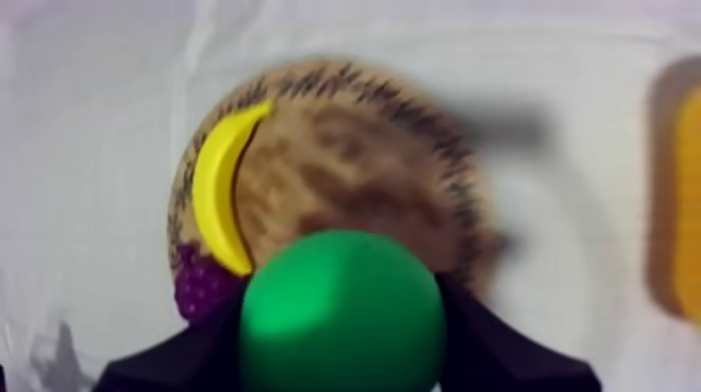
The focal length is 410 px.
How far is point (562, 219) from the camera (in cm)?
28.1
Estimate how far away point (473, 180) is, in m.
0.291
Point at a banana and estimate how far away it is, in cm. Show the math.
Position in the image: (224, 145)
Endpoints: (218, 260), (236, 113)
Size in pixels = √((236 − 218)² + (260 − 113)²) = 148 px
Actual size ≈ 12.7 cm
Distance from the camera = focal length × actual size ÷ size in pixels = 410 × 12.7 ÷ 148 = 35.2 cm
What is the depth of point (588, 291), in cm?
27.3
